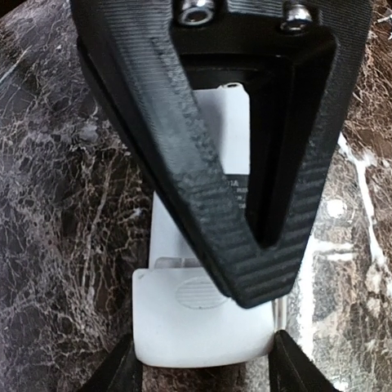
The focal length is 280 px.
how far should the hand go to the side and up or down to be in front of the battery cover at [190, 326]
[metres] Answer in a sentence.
Adjust 0.005 m left and 0.012 m up.
